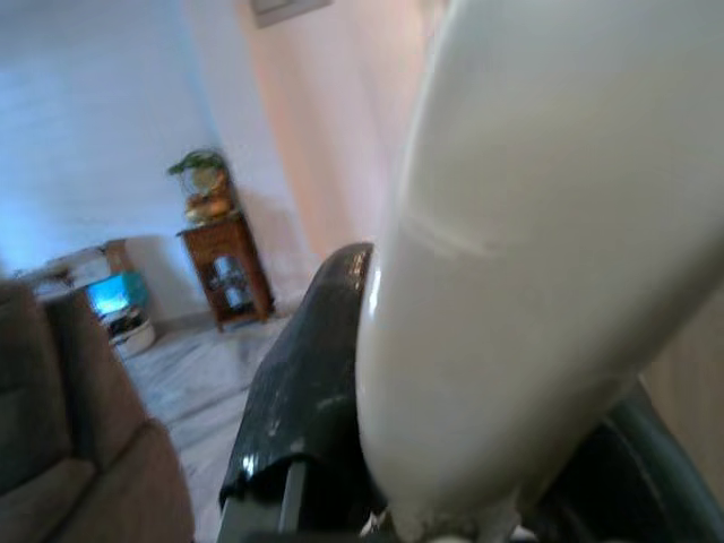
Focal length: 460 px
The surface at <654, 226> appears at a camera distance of 0.058 metres.
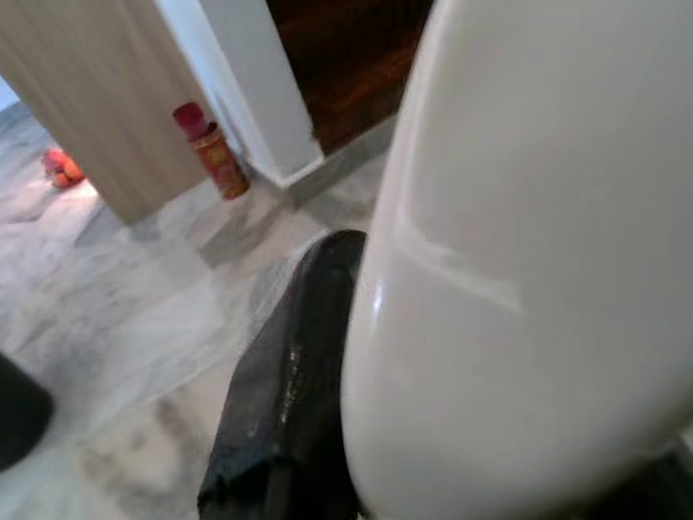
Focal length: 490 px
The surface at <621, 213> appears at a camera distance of 0.056 metres.
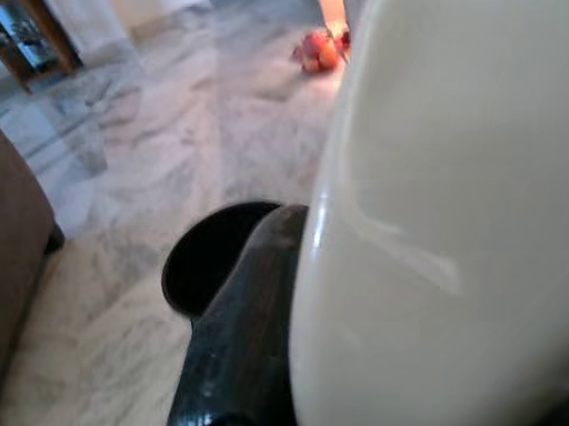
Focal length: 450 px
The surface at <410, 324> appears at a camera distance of 0.065 metres.
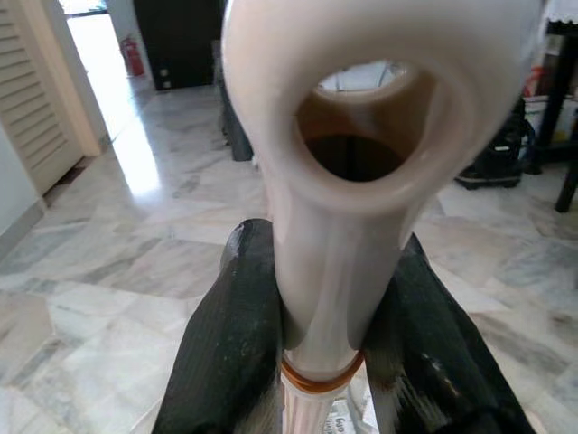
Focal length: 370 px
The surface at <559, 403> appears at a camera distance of 0.835 metres.
